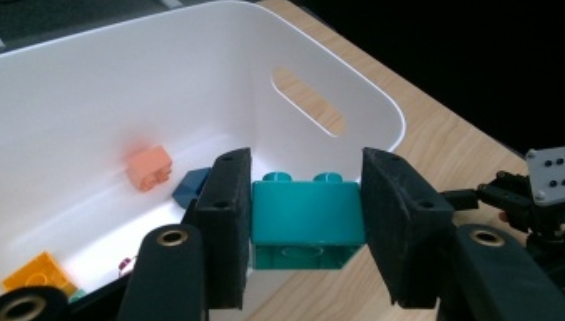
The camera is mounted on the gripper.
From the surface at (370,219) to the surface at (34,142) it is 24 centimetres.
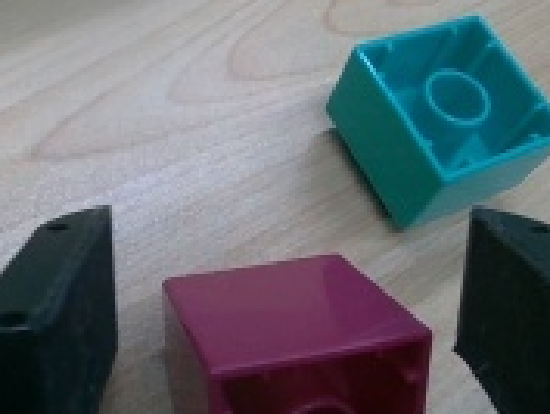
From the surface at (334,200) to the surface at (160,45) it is 5 centimetres.
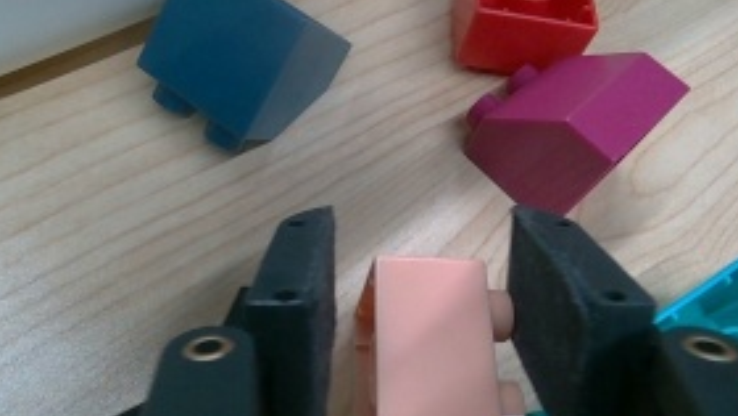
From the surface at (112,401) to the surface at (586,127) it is 11 centimetres.
